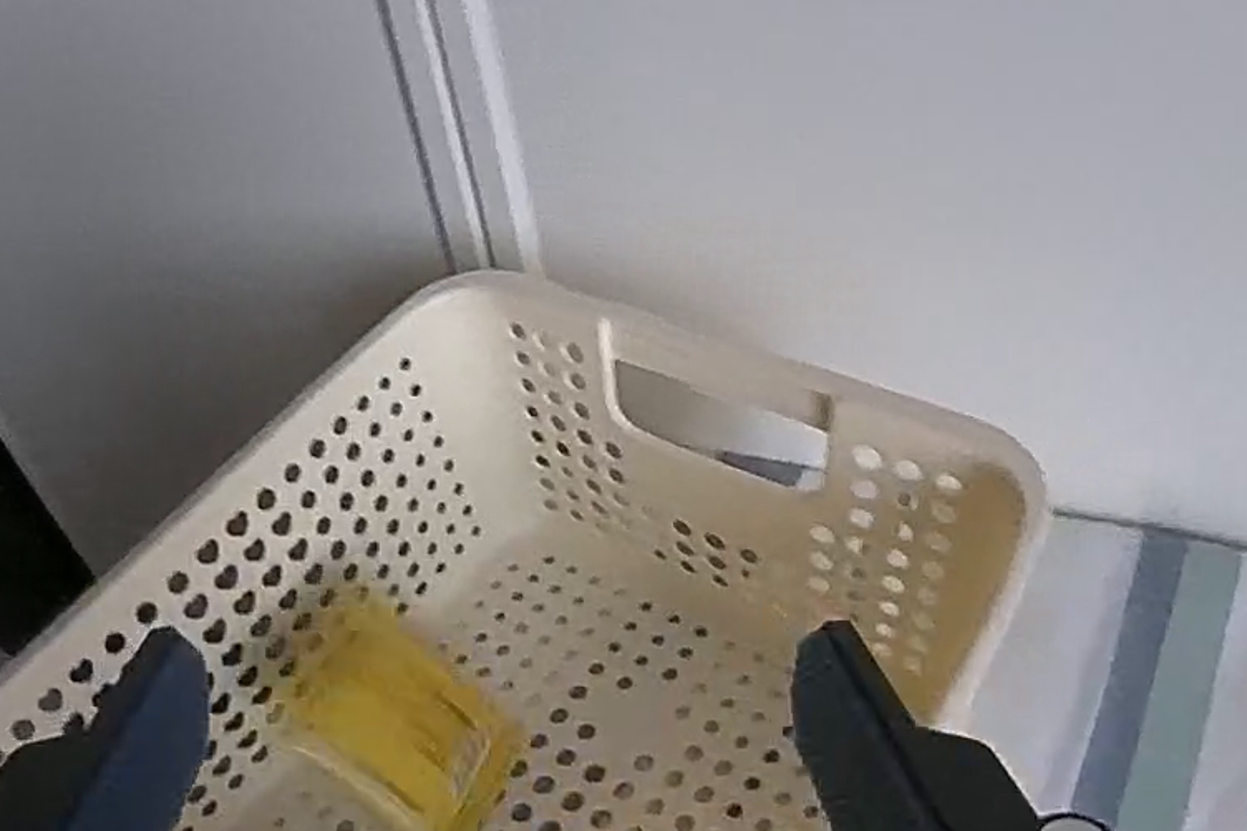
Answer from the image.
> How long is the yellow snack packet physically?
Around 0.080 meters long.
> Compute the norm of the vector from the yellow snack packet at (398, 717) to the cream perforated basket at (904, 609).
Best guess: 0.152 meters.
